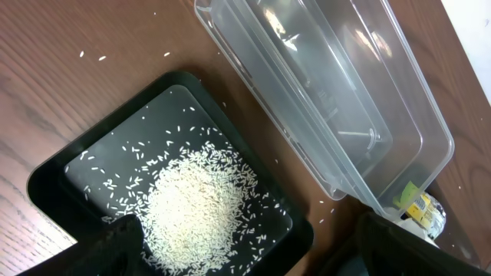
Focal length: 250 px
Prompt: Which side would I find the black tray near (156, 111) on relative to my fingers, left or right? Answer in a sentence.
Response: In this image, the black tray near (156, 111) sits on the gripper's left.

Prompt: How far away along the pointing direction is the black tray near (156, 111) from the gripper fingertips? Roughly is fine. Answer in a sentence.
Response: Along the tool axis, the black tray near (156, 111) sits beyond the tool tip by 20 cm.

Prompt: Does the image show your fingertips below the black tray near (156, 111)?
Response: Yes.

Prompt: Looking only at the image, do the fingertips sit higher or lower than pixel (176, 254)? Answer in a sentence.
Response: In the image, the fingertips appear higher than pixel (176, 254).

